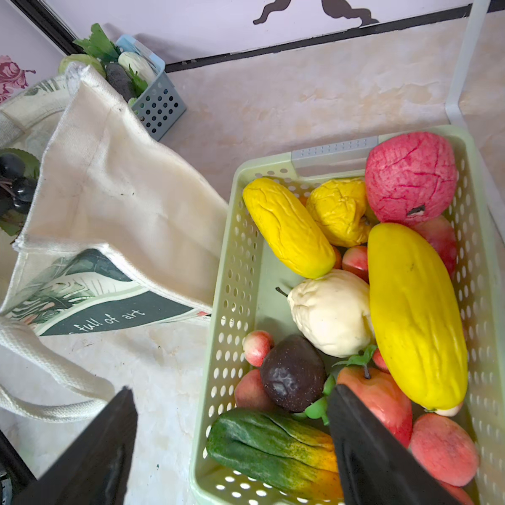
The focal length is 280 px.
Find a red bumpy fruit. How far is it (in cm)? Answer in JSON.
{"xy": [409, 175], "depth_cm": 20.6}
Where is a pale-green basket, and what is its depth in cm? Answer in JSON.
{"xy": [224, 262], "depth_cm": 28.4}
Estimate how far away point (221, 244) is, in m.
0.309
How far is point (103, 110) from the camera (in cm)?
19.9
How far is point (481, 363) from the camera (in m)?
0.194
